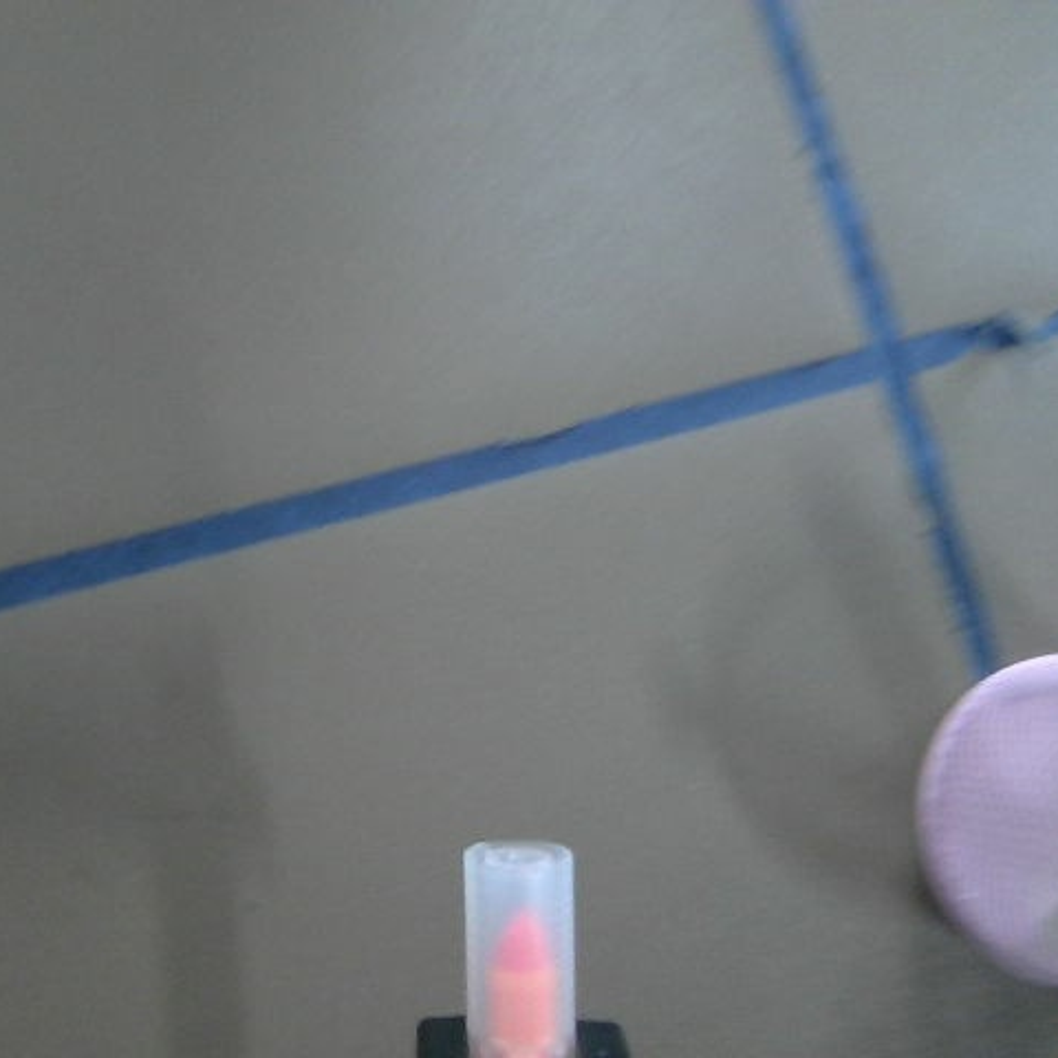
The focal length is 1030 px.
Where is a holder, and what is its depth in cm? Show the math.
Pixel: (1050, 825)
Edge pixels: (1035, 660), (1035, 979)
Span in the image = 979 - 660 = 319 px
True span ≈ 7.2 cm
Depth = focal length · true span / span in the image = 1030 · 7.2 / 319 = 23.2 cm
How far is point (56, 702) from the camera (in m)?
0.229
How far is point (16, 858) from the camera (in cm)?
22.5
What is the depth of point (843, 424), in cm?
24.7
